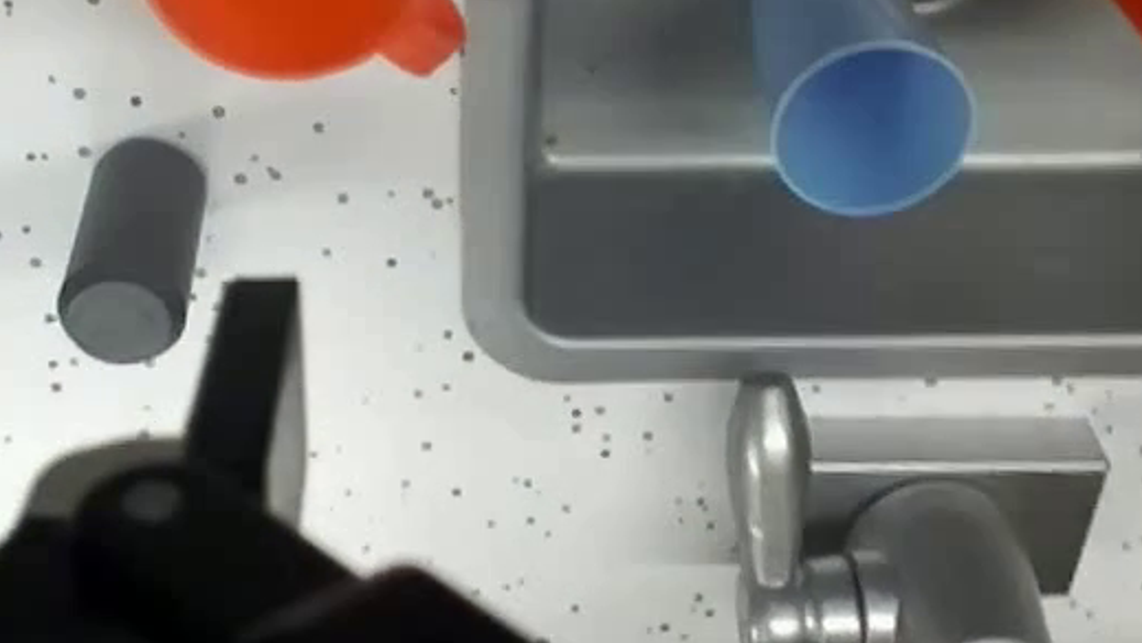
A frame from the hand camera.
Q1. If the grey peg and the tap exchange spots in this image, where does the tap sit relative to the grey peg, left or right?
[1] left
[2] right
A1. 1

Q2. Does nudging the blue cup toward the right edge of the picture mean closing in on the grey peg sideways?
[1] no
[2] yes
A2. 1

